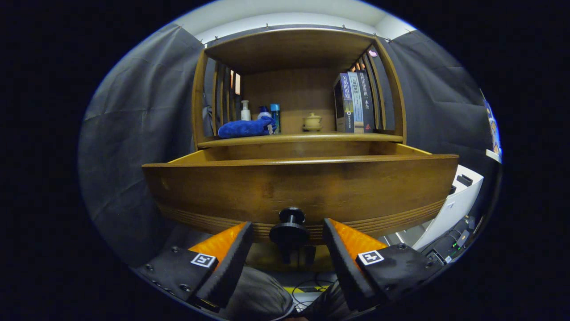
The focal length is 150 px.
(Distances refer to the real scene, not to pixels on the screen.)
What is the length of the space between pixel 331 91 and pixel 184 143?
95.2 cm

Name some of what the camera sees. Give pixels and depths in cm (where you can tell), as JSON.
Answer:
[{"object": "white pump bottle", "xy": [244, 111], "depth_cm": 65.7}, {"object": "white box", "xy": [451, 207]}, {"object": "wooden drawer", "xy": [302, 187]}, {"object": "small lidded ceramic pot", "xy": [312, 121], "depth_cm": 59.3}, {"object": "blue-capped bottle", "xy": [275, 116], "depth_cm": 65.1}]

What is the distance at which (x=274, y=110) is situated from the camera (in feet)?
2.106

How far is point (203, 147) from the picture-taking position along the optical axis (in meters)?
0.368

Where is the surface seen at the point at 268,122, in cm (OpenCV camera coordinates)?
(-6.0, -16.5, 53.0)

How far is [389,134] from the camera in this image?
1.120 feet

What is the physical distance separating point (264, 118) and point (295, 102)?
225 millimetres

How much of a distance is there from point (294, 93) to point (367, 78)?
1.221 feet

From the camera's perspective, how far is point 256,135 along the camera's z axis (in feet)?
1.517

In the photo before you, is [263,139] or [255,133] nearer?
[263,139]

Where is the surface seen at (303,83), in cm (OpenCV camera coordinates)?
(9.0, -45.3, 64.7)

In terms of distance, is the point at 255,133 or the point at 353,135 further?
the point at 255,133

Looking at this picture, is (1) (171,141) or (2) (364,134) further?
(1) (171,141)

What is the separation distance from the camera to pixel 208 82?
682 mm

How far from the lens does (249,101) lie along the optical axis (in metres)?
0.710

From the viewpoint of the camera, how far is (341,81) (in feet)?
1.419

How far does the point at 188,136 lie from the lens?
83.2 centimetres

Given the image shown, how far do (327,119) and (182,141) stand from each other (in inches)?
34.88
